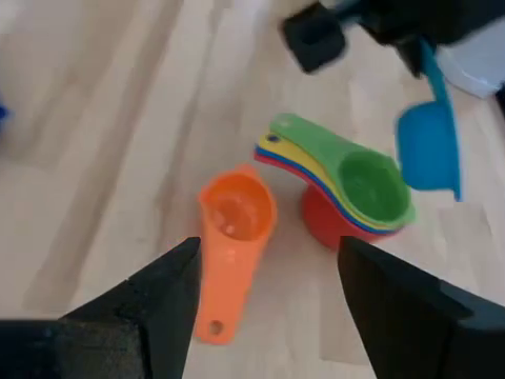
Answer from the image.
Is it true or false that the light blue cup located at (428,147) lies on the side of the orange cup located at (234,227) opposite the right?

false

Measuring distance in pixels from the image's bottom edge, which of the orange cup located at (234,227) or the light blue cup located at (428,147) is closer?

the orange cup

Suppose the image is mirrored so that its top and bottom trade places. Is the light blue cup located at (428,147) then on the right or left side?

right

